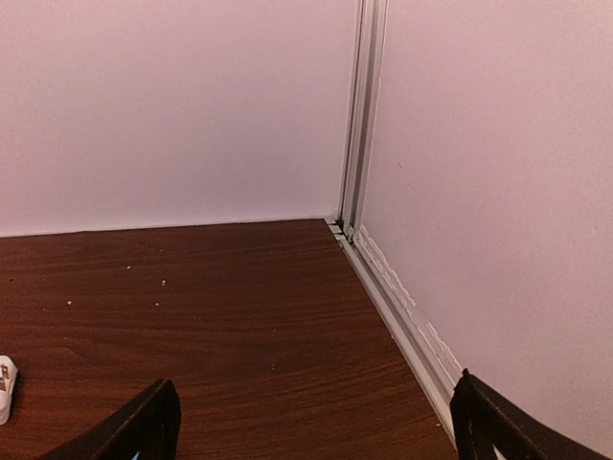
> From this vantage point, how far off is point x=432, y=388?
Approx. 233 mm
> Measure the straight-line distance from point x=127, y=140 to point x=450, y=102.
Approx. 407 mm
> Let me check the distance from point x=512, y=101 to point x=344, y=170.
Approx. 316 mm
> distance camera point x=127, y=140
Approx. 394 mm
> Let me check the distance from point x=455, y=24 to point x=432, y=388.
Approx. 324 mm
> How far does the camera sit from point x=512, y=101?
Approx. 195 mm
> Is point x=428, y=178 farther from the camera than point x=450, y=102?
Yep
> Point x=455, y=24 and point x=344, y=170: which is further from the camera?
Point x=344, y=170
